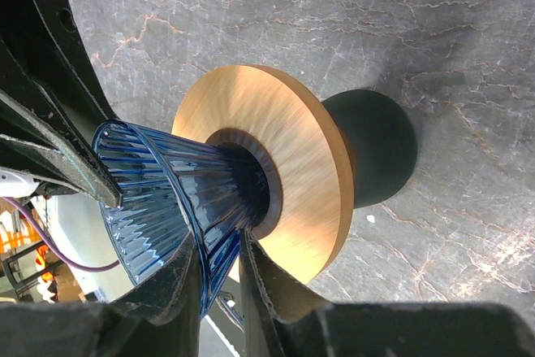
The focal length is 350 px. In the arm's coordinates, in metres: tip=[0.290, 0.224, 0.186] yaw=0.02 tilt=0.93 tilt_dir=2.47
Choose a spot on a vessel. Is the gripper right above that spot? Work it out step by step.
Vessel: pixel (378, 147)
Where the gripper would land: (272, 214)
Offset right in the picture ~ -0.002 m
Offset up in the picture ~ 0.014 m
Picture right, in the arm's axes = (cos(yaw), sin(yaw)) = (cos(0.02), sin(0.02)) = (1.000, 0.020)
Picture up, in the arm's axes = (-sin(yaw), cos(yaw)) = (-0.020, 1.000)
Move = offset right * picture right + offset up * picture up = -0.002 * (1.000, 0.020) + 0.014 * (-0.020, 1.000) = (-0.002, 0.014) m
New position = tip + move = (0.290, 0.224) + (-0.002, 0.014) = (0.288, 0.238) m
Distance to move = sqrt((-0.002)**2 + 0.014**2) = 0.014 m
Lined up (within 0.02 m)? 0.014 < 0.02, so yes
